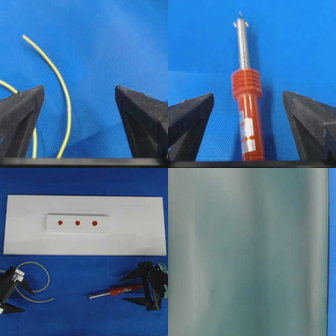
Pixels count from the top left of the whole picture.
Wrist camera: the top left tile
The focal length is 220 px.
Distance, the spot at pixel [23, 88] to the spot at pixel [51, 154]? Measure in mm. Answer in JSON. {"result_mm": 60}
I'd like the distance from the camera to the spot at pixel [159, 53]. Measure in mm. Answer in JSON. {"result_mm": 221}
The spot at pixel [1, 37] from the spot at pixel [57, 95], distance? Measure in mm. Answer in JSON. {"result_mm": 81}
